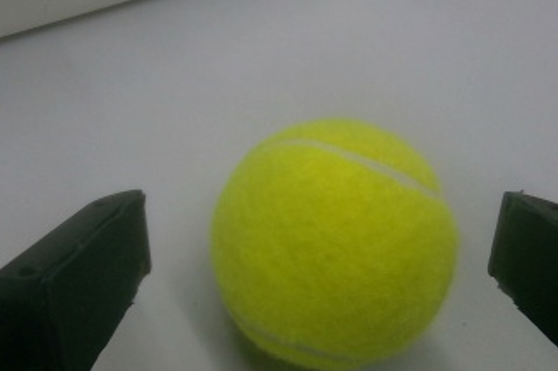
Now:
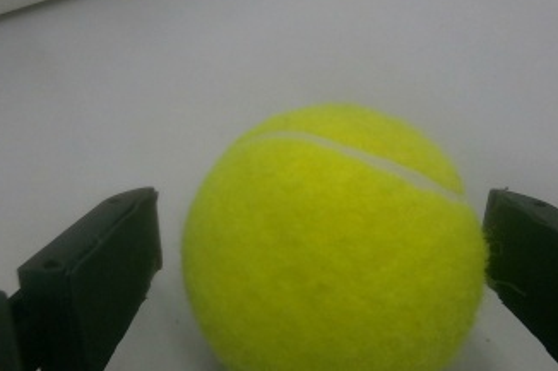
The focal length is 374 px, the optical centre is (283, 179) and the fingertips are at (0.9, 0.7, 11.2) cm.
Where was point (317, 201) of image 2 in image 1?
[325, 192]
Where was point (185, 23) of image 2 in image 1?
[201, 39]
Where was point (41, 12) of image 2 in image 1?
[69, 27]
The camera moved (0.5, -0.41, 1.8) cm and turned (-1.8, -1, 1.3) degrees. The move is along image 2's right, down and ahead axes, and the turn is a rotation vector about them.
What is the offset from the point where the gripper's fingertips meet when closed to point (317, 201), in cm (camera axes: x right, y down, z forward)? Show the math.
Match in image 1: (325, 192)
Lens distortion: small
Without the rotation = (325, 192) rotated by (1.8, 1, -1.3) degrees = (332, 179)
Shift in y = 179 − 201 = -22 px
Pixels from centre = 179 − 179 = 0 px
Depth = (focal length × move down − pixels from centre × move ahead) / shift = (374 × (-0.41) − 0 × 1.8) / (-22) = (-153.34 − 0) / (-22) = -153.34 / (-22) = 7.0 cm
Right of the camera = (x − centre x) × depth / focal length = (317 − 283) × 7.0 / 374 = 0.6 cm
Down from the camera = (y − centre y) × depth / focal length = (201 − 179) × 7.0 / 374 = 0.4 cm
From the fingertips = (right, down, depth) − fingertips = (0.6, 0.4, 7.0) − (0.9, 0.7, 11.2) = (-0.3, -0.3, -4.2) cm
If I closed now, would that point be between the fingertips? maybe
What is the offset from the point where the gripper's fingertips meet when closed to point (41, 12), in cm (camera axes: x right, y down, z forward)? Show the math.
Match in image 1: (69, 27)
Lens distortion: small
Without the rotation = (69, 27) rotated by (1.8, 1, -1.3) degrees = (71, 20)
Shift in x = 71 − 41 = 30 px
Pixels from centre = 71 − 283 = -212 px
Depth = (focal length × move right − pixels from centre × move ahead) / shift = (374 × 0.5 − (-212) × 1.8) / 30 = (187 − (-381.6)) / 30 = 568.6 / 30 = 19.0 cm
Right of the camera ≈ -12.4 cm
Down from the camera ≈ -8.6 cm
From the fingertips = (right, down, depth) − fingertips = (-12.4, -8.6, 19.0) − (0.9, 0.7, 11.2) = (-13.3, -9.3, 7.8) cm
If I closed now, would that point be between the fingertips? no
